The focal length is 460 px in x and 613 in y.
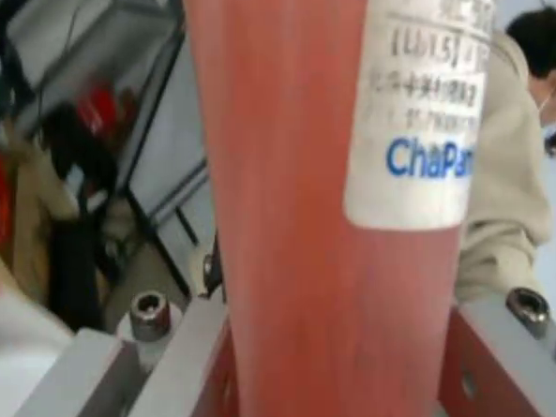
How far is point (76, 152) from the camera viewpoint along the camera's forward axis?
2.064 metres

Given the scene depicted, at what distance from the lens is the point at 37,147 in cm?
184.5

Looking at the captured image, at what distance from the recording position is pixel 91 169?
217.2 cm

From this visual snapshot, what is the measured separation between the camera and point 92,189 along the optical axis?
218.3 cm

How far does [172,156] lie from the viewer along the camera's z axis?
2.857 metres

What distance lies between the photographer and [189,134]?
2.827 meters
